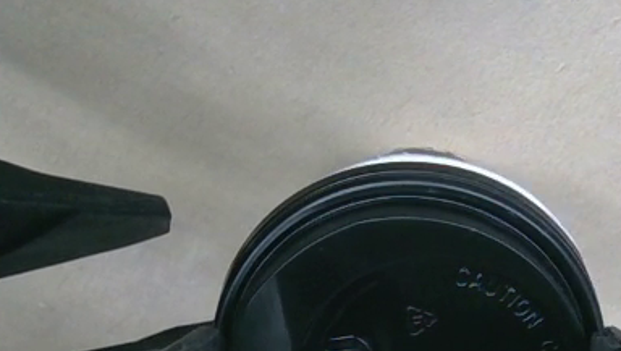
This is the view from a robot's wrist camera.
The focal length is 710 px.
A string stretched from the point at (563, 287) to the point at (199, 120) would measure 16.9 centimetres.
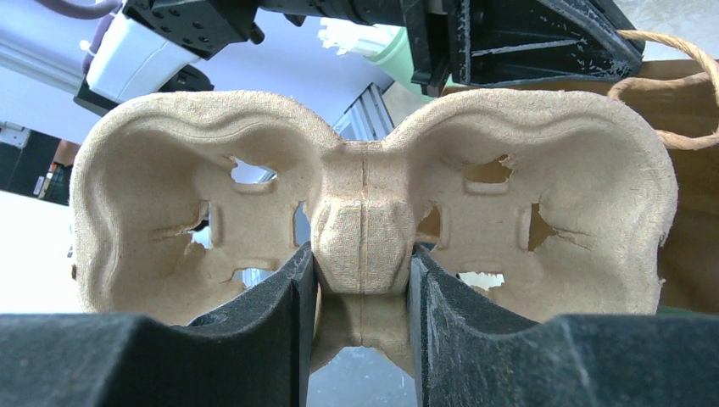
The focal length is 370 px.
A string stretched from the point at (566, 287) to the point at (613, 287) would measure 1.8 centimetres.
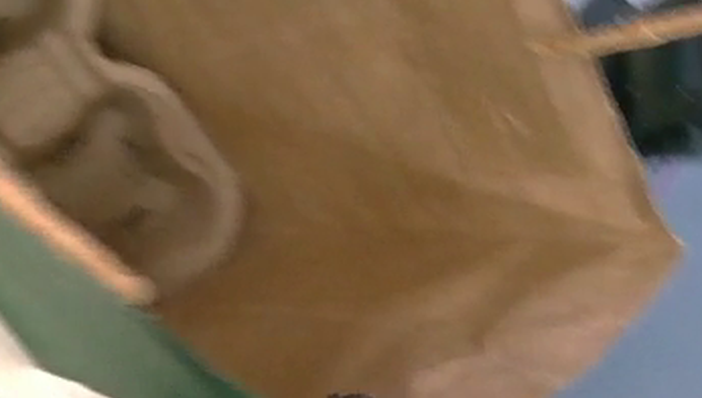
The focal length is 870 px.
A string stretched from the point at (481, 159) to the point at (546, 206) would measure 2.6 centimetres.
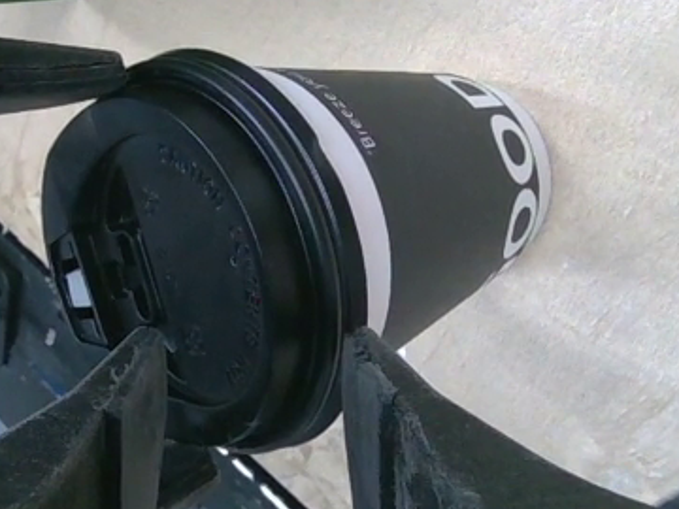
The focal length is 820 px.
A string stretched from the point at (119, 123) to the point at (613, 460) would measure 17.6 centimetres.
